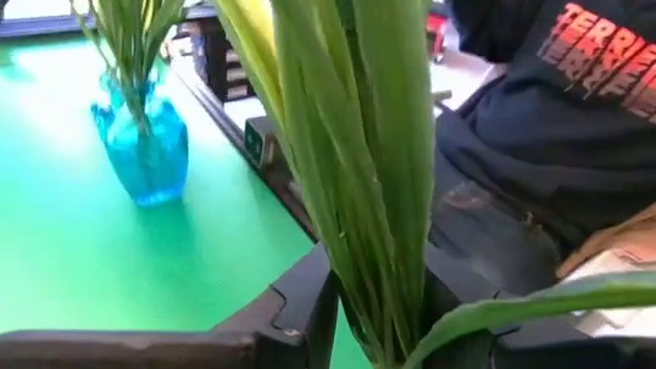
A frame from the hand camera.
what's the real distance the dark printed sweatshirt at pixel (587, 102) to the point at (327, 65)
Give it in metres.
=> 0.701
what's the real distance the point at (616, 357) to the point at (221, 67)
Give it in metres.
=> 0.823
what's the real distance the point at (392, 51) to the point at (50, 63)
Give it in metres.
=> 0.692
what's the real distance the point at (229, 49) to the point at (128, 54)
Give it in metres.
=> 0.492
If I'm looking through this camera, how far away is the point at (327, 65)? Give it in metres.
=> 0.066
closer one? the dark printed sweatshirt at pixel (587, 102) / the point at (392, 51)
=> point at (392, 51)
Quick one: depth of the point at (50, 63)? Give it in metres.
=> 0.590
